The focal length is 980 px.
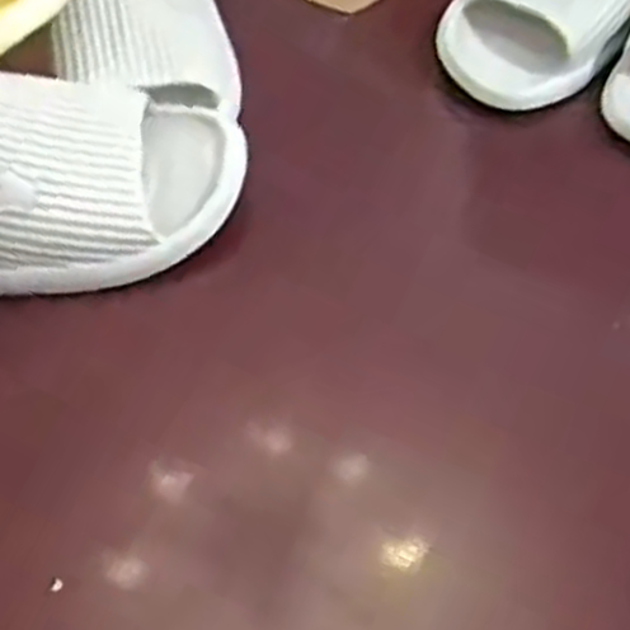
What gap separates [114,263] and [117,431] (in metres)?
0.118

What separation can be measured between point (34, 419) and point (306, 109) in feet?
0.847

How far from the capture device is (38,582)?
0.616m

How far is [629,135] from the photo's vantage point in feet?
2.059

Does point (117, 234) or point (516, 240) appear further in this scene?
point (516, 240)

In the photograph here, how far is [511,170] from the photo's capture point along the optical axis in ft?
2.070

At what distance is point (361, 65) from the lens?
0.662m

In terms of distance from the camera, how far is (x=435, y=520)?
59.0cm

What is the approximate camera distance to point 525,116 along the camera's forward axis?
648mm

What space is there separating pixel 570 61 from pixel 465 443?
0.856ft

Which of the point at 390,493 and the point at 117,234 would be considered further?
the point at 390,493

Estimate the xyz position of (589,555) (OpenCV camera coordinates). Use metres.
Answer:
(0.154, 0.135, 0.544)

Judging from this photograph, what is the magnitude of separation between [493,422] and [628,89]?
23.8 cm

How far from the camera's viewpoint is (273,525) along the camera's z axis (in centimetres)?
61.2

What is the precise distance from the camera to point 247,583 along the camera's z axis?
61.0cm

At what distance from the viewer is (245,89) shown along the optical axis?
2.088 feet

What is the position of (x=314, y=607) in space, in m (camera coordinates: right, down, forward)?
(0.000, 0.178, 0.599)

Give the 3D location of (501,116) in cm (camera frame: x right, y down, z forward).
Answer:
(12.5, -13.4, 64.9)

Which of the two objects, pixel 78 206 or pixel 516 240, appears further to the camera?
pixel 516 240

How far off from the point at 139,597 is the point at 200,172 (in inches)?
10.46

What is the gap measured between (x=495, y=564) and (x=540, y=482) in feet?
0.179
